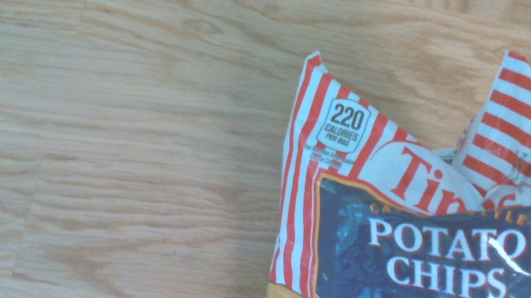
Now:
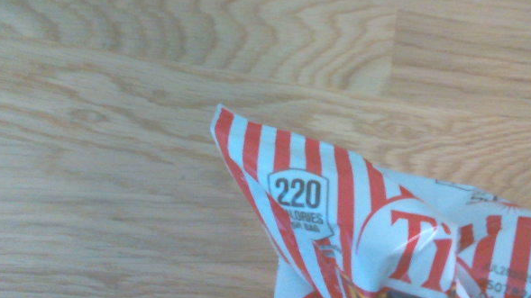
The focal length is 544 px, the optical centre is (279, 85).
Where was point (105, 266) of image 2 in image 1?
[221, 179]
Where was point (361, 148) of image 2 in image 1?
[481, 75]
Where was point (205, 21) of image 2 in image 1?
out of view
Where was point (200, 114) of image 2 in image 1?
[313, 31]
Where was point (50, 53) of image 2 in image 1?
out of view
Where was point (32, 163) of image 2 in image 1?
[147, 71]
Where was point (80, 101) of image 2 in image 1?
[193, 11]
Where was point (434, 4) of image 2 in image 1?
out of view
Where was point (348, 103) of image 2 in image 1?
[466, 27]
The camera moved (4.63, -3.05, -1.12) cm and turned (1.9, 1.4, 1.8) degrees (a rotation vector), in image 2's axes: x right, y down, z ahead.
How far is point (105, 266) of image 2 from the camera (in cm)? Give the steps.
Match in image 1: (221, 179)
Lens distortion: small
Without the rotation = (221, 179) rotated by (-1.9, -1.4, -1.8) degrees = (210, 200)
Disparity in x = 210 - 105 = 105 px
Pixels from centre = 210 - 279 = -69 px
Depth = (focal length * move right - pixels from centre * move ahead) / disparity = (544 * 4.63 - (-69) * (-1.12)) / 105 = (2518.72 - 77.28) / 105 = 2441.44 / 105 = 23.3 cm
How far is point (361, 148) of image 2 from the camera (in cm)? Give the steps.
Match in image 1: (481, 75)
Lens distortion: small
Without the rotation = (481, 75) rotated by (-1.9, -1.4, -1.8) degrees = (466, 87)
Disparity in x = 466 - 361 = 105 px
Pixels from centre = 466 - 279 = 187 px
Depth = (focal length * move right - pixels from centre * move ahead) / disparity = (544 * 4.63 - 187 * (-1.12)) / 105 = (2518.72 - (-209.44)) / 105 = 2728.16 / 105 = 26.0 cm
